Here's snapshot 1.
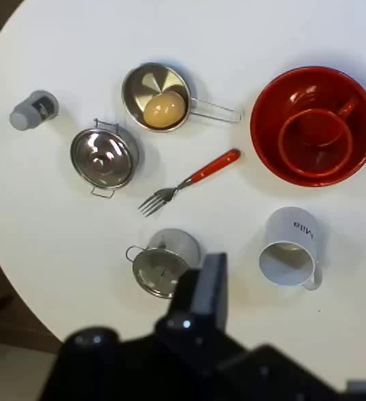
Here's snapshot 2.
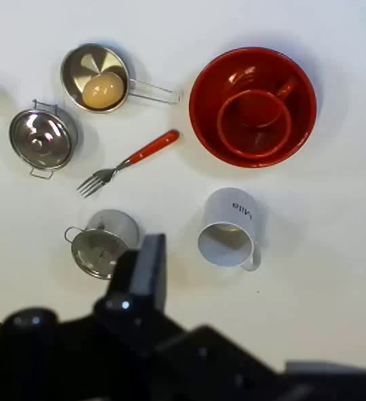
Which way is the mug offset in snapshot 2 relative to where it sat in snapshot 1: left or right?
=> left
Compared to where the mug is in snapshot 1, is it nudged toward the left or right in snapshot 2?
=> left
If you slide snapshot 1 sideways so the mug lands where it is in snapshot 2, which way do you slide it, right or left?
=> left
